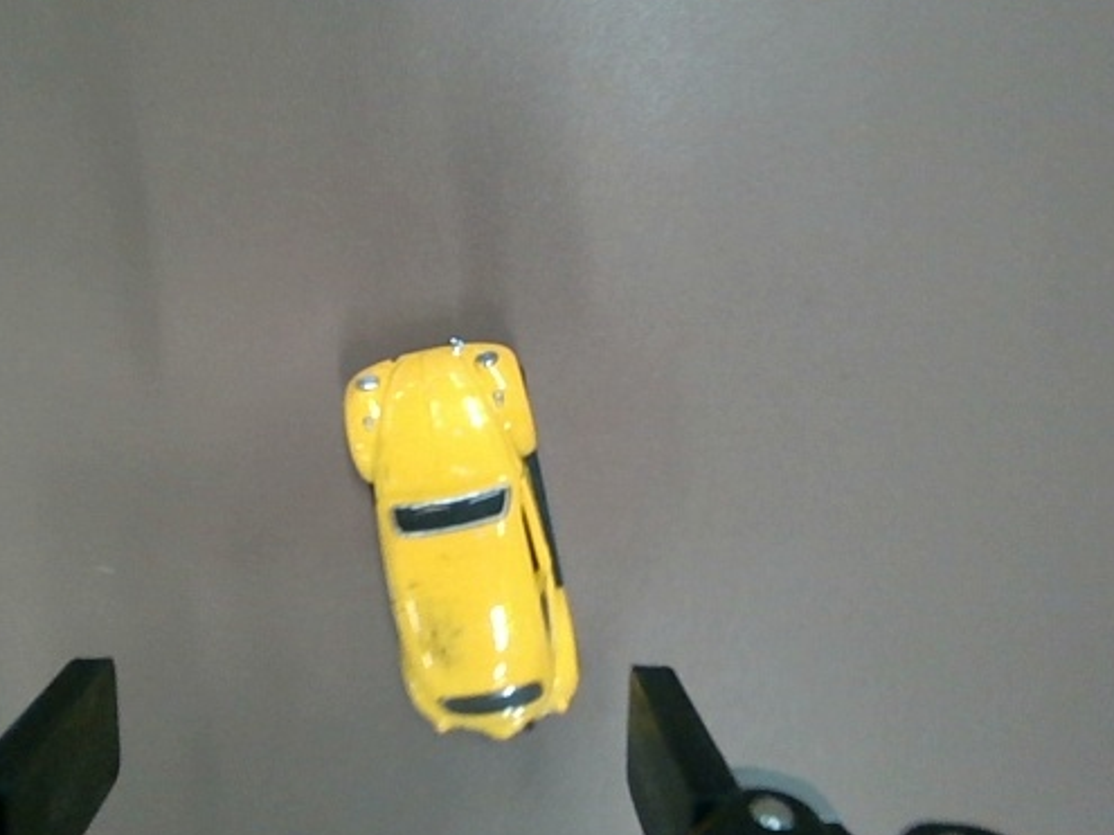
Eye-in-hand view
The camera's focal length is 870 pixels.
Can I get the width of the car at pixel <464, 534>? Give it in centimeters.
Something like 4.2 cm.
